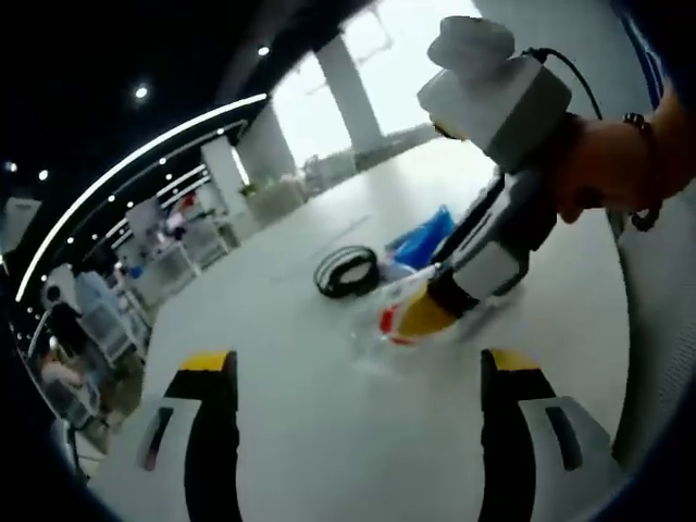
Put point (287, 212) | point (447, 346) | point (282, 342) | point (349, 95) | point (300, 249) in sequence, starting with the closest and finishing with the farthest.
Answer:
point (447, 346) → point (282, 342) → point (300, 249) → point (287, 212) → point (349, 95)

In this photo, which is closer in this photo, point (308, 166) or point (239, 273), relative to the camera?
point (239, 273)

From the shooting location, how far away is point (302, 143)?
376.9cm

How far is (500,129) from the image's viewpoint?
0.243ft

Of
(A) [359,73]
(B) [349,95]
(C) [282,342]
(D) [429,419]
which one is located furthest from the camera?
(B) [349,95]

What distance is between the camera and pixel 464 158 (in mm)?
841

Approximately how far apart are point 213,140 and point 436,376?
5.90 m

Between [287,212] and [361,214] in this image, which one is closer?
[361,214]

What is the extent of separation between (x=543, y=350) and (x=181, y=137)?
5.40 metres

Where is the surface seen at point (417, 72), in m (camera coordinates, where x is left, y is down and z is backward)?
(-0.635, -1.936, -1.818)

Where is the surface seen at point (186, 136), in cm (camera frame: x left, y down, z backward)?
(350.7, -244.4, -331.0)

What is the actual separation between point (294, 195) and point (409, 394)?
1945 mm

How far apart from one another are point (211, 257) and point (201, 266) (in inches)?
7.15

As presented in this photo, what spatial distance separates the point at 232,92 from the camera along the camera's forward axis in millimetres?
2833

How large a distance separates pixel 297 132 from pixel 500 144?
14.412ft

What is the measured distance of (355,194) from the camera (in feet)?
2.99

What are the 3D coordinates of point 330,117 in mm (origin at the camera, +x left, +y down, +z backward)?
(408, -2075, -3041)

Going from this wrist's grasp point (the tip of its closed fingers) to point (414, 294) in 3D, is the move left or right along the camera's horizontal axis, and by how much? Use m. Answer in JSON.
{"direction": "right", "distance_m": 0.040}

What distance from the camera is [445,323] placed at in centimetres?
12.8

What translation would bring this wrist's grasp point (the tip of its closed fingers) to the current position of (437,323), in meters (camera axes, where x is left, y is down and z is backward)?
(-0.051, -0.009, -0.005)

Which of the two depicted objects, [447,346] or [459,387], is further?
[447,346]

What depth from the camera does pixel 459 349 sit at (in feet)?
0.64

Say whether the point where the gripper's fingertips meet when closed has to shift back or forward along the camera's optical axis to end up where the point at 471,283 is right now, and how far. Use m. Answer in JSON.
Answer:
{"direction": "back", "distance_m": 0.021}

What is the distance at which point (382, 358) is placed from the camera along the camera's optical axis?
22.4 centimetres

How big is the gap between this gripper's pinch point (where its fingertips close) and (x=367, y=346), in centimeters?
13.3

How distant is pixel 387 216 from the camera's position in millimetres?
561

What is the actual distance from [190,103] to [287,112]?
5.977 ft
